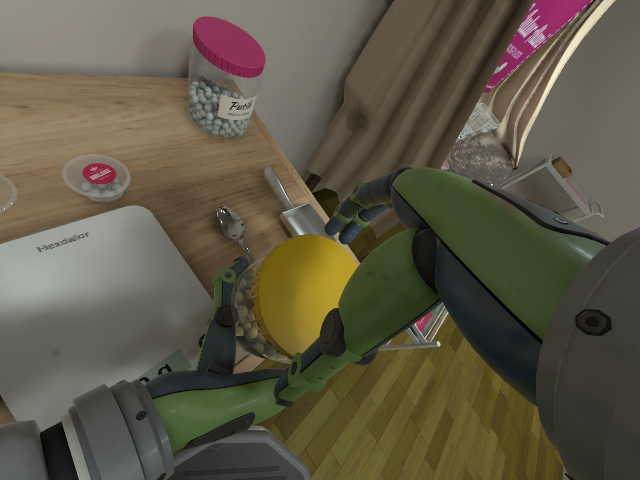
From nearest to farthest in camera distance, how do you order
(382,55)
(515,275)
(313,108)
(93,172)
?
(515,275) < (93,172) < (382,55) < (313,108)

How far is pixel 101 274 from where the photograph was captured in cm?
25.5

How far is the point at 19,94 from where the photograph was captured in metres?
0.305

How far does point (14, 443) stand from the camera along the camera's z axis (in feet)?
0.303

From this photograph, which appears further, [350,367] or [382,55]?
[350,367]

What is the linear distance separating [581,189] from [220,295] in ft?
12.312

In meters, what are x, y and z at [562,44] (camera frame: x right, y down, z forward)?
(1.291, -1.041, 1.258)

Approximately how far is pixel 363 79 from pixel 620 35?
3069 mm

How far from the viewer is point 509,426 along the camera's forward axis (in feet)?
5.193

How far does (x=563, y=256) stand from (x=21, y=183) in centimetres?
45.3

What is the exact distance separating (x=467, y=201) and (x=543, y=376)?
0.047m

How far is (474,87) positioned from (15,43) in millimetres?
780

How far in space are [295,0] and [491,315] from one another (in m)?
0.641

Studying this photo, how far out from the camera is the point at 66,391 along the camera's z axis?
21.0cm

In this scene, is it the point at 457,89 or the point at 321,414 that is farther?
the point at 321,414

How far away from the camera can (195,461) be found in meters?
0.626

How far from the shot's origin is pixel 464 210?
0.229 feet

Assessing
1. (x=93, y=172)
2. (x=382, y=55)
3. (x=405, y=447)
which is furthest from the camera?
(x=405, y=447)

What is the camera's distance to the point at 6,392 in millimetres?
195

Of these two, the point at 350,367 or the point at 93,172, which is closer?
the point at 93,172

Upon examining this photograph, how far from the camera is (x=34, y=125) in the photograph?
0.299 meters

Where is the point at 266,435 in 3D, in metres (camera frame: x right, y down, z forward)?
(-0.164, 0.599, 0.724)

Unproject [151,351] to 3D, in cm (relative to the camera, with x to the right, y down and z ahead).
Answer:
(-17.8, 11.8, 24.9)
